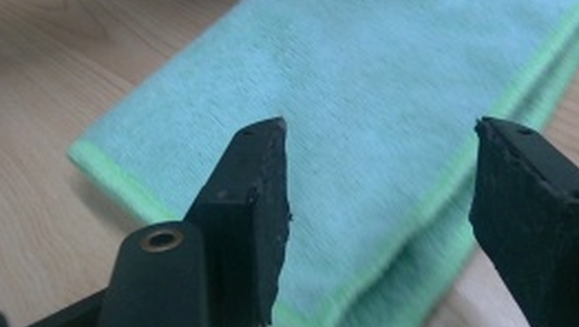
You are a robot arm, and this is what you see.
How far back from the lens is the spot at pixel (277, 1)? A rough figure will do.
20 centimeters
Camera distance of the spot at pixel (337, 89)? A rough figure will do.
17 centimeters
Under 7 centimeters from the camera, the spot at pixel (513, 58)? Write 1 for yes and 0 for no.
0
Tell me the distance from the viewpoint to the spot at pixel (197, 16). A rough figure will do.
23 centimeters
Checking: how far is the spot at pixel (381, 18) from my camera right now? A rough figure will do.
19 centimeters
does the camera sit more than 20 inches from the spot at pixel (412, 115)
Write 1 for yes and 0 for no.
0
